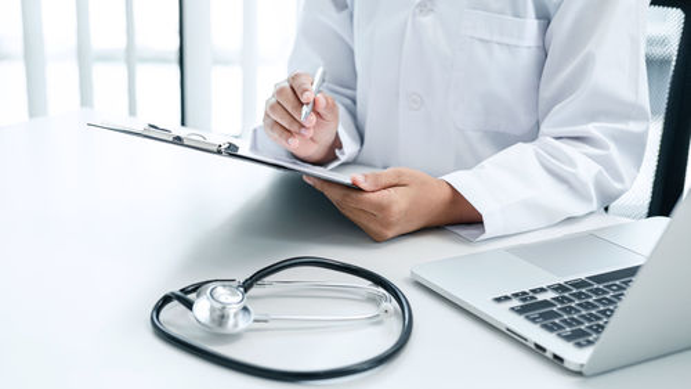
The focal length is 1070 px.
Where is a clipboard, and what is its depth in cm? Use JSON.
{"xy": [223, 148], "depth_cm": 106.0}
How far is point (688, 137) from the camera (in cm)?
150.5
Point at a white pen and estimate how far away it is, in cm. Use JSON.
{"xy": [314, 93], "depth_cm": 133.7}
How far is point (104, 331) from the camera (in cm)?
94.4
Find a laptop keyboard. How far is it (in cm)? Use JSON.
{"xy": [572, 305], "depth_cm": 97.2}
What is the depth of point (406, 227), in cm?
118.0
